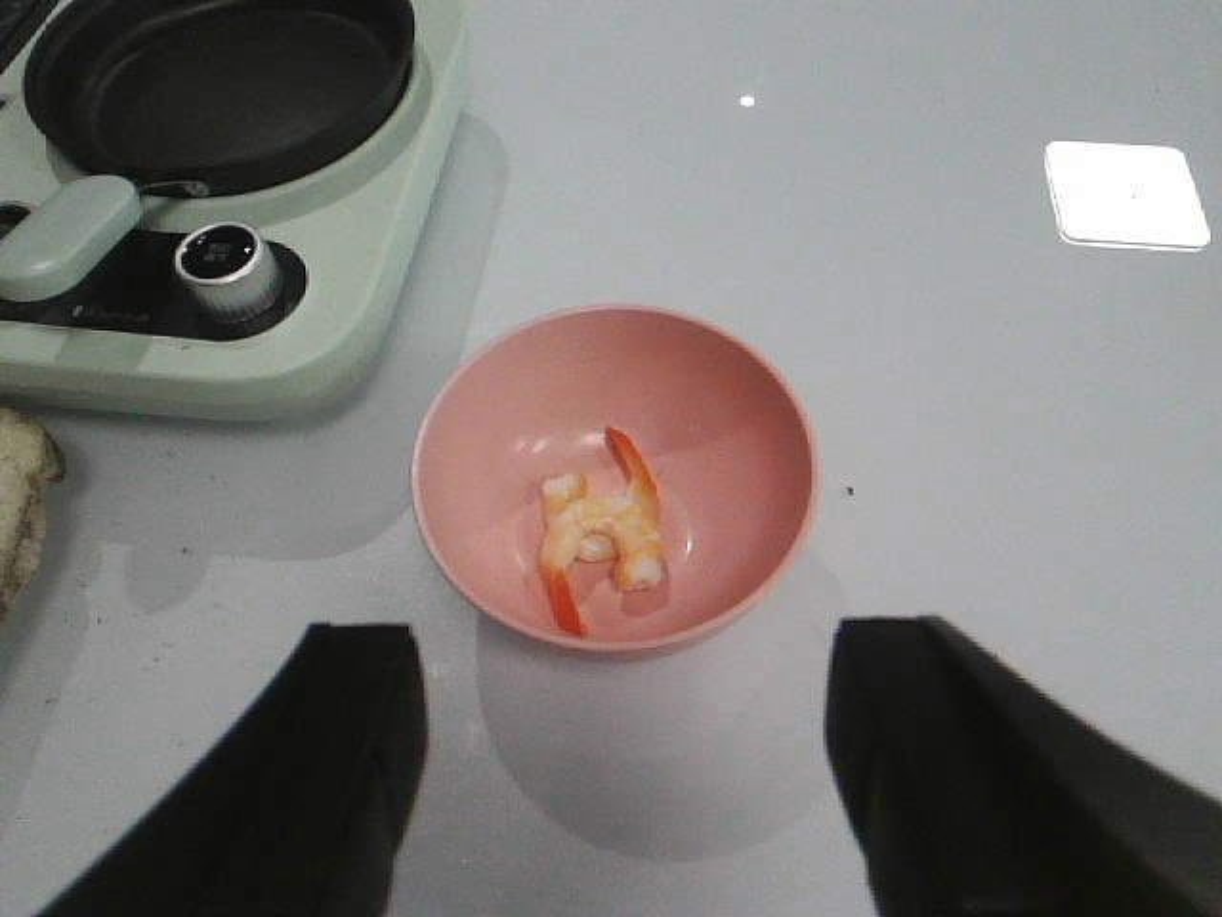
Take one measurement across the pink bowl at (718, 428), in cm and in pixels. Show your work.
Physical size ≈ 13.3 cm
Edges: (413, 479), (814, 479)
Size in the image = 814 - 413 = 401 px
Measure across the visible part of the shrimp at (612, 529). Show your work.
Physical size ≈ 4.2 cm
Edges: (544, 535), (658, 526)
Size in the image = √((658 - 544)² + (535 - 526)²) = 114 px
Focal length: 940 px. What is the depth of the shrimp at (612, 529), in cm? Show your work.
Depth = focal length · physical size / size in the image = 940 · 4.2 / 114 = 34.6 cm
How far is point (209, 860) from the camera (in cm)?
7.6
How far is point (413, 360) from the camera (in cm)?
41.2
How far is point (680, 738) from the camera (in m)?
0.322
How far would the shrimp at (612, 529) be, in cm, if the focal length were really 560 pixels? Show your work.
Depth = focal length · physical size / size in the image = 560 · 4.2 / 114 = 20.6 cm
